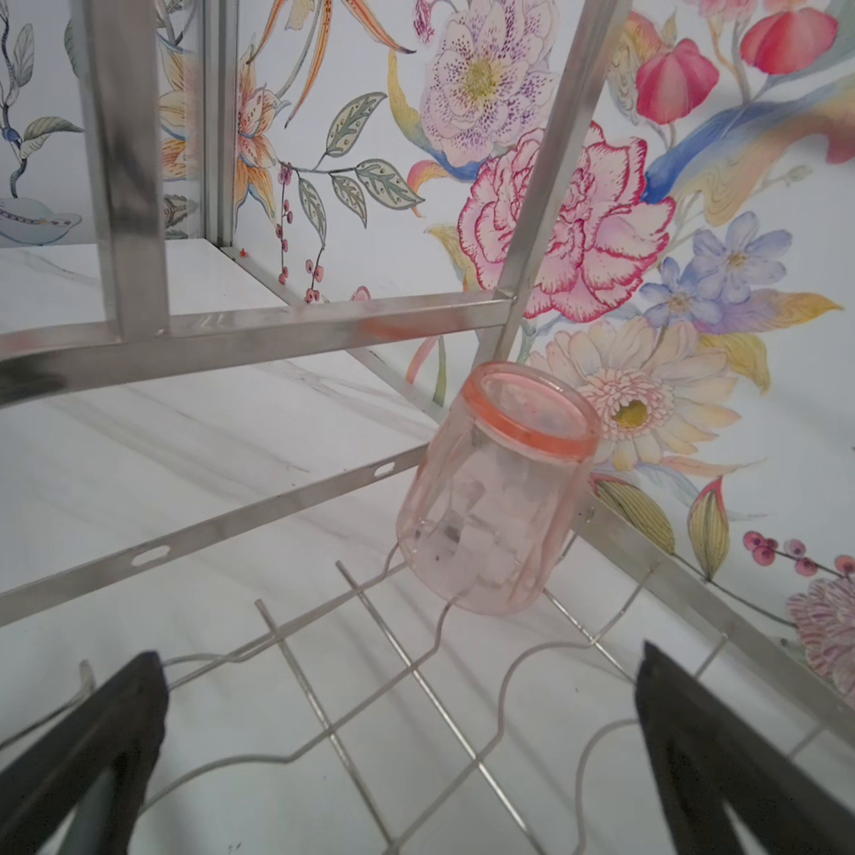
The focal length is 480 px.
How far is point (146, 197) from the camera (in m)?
0.106
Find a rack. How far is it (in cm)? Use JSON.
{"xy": [8, 369], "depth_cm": 10.8}
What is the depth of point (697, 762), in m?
0.077
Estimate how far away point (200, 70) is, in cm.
55.4
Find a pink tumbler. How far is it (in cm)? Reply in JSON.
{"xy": [497, 488], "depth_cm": 17.9}
